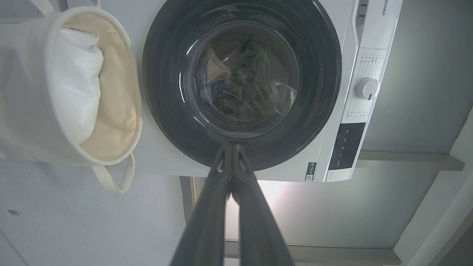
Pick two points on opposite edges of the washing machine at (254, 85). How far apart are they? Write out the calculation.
Actual span ≈ 60.6 cm
Edge pixels: (141, 80), (377, 92)
Span in pixels = sqrt((377 - 141)^2 + (92 - 80)^2) = 236 px
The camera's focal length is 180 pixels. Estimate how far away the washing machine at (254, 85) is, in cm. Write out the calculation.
Distance from the camera = focal length * actual span / span in pixels = 180 * 60.6 / 236 = 46.2 cm
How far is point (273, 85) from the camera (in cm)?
51.7
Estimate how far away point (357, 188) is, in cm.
169.1
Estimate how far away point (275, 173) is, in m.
0.56
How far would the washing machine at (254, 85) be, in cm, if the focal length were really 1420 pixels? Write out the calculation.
Distance from the camera = focal length * actual span / span in pixels = 1420 * 60.6 / 236 = 364.6 cm
